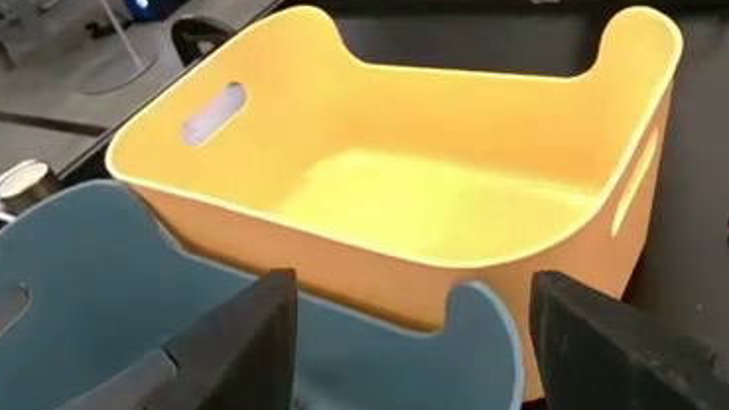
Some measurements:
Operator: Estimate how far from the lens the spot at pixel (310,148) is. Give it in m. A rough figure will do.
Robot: 0.48 metres.
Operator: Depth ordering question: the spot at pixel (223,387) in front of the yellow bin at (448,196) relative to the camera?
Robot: Yes.
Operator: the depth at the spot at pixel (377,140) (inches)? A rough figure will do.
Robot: 19 inches.
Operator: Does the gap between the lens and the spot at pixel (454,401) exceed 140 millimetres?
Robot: Yes.
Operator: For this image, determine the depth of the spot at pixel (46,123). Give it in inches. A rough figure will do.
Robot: 128 inches.
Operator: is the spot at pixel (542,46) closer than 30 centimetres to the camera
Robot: No.
